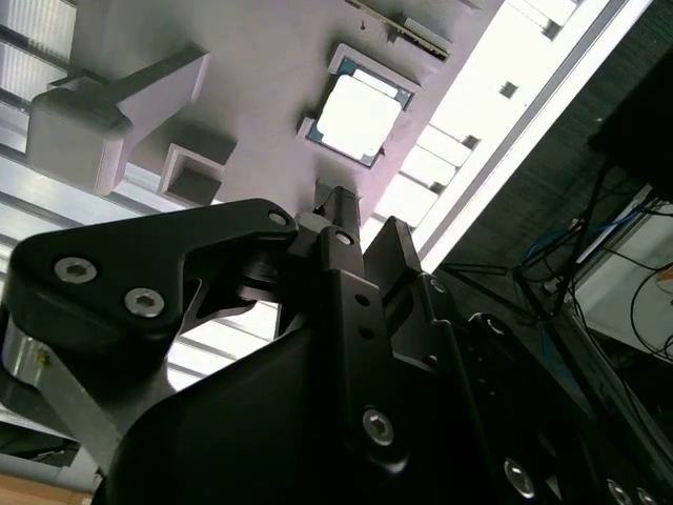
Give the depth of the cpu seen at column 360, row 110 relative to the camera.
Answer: Approx. 25.4 cm
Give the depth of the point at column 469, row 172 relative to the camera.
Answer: Approx. 30.0 cm
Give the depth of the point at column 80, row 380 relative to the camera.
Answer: Approx. 6.6 cm
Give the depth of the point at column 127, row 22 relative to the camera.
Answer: Approx. 24.3 cm
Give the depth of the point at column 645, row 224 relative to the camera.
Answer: Approx. 111.9 cm
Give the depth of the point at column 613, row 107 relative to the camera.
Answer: Approx. 108.8 cm
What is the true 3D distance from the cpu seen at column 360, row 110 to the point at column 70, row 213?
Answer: Approx. 23.4 cm
